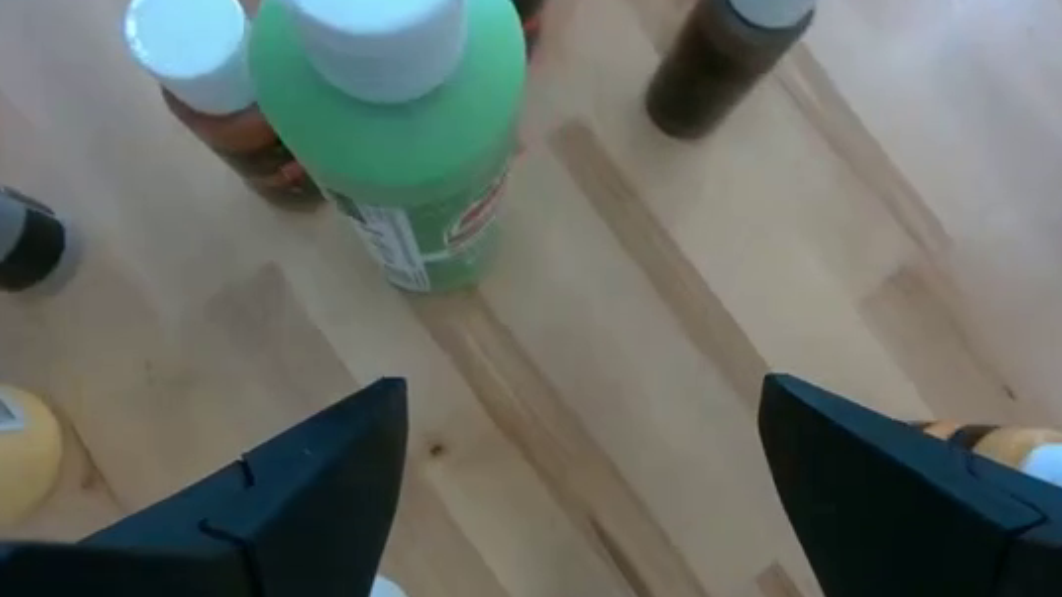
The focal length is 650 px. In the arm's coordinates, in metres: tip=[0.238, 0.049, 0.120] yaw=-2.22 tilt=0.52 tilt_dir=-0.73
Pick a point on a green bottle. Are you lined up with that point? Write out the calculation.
Green bottle: at (395, 116)
Where the gripper would land: (551, 401)
Gap right in the picture: about -0.035 m
Gap up in the picture: about 0.049 m
Picture right, in the arm's axes = (cos(yaw), sin(yaw)) = (cos(-2.22), sin(-2.22)) = (-0.605, -0.797)
Picture up, in the arm's axes = (-sin(yaw), cos(yaw)) = (0.797, -0.605)
Move = gap right * picture right + gap up * picture up = -0.035 * (-0.605, -0.797) + 0.049 * (0.797, -0.605) = (0.060, -0.002) m
New position = tip + move = (0.238, 0.049) + (0.060, -0.002) = (0.298, 0.047) m
Distance to move = sqrt(0.060^2 + (-0.002)^2) = 0.060 m
Lined up (within 0.02 m)? 0.060 >= 0.02, so no
